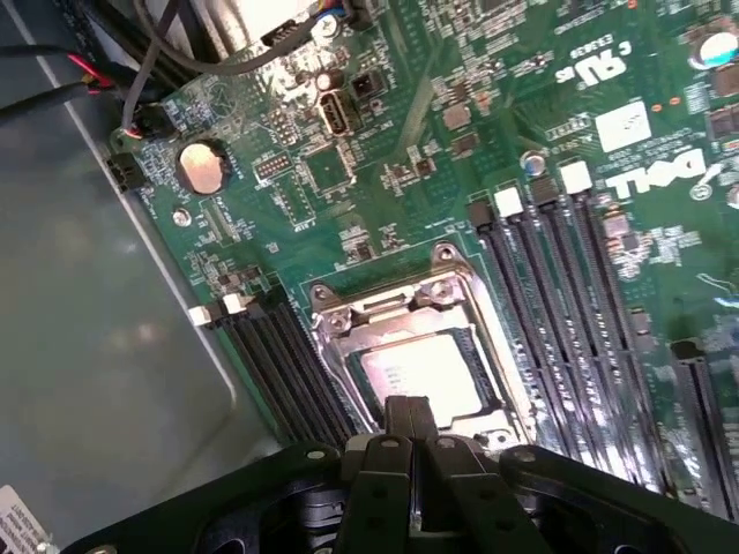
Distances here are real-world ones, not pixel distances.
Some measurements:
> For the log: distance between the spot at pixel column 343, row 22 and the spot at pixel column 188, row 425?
~168 millimetres
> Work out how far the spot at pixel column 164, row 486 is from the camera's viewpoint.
About 175 millimetres.
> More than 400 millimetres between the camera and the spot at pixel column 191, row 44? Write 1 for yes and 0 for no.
0
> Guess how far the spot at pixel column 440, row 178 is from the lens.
Maybe 160 millimetres.
